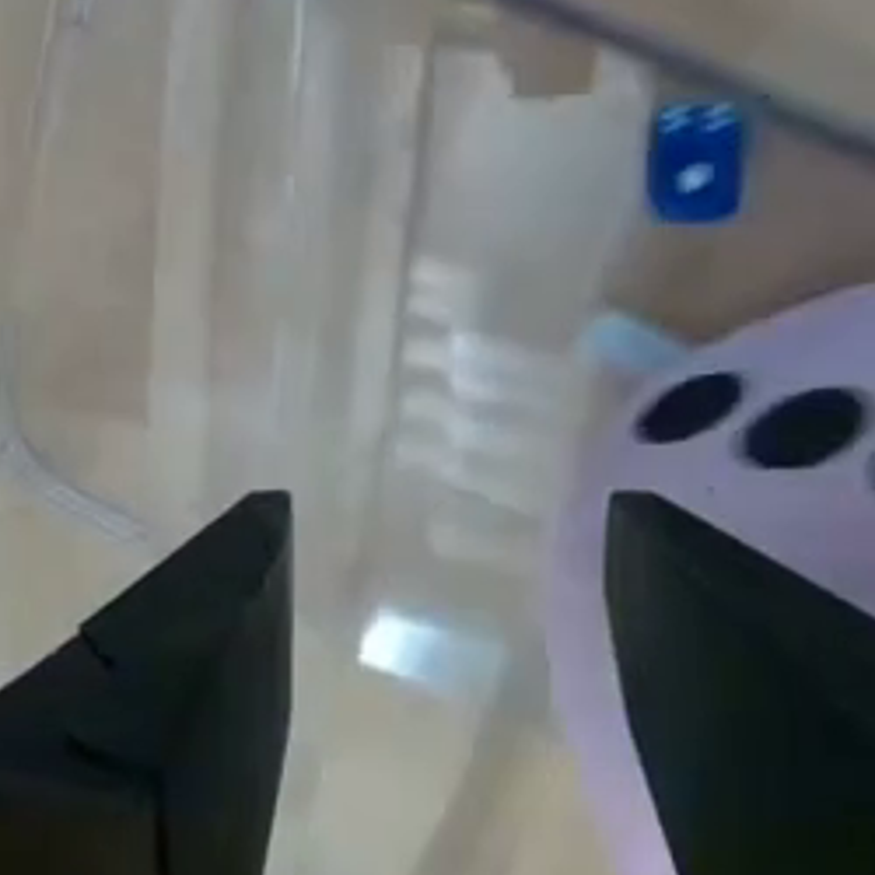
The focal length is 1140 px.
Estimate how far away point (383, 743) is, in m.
0.251
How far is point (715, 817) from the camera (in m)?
0.082
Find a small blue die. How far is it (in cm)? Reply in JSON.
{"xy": [698, 124], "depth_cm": 16.7}
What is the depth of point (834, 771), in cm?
6.6
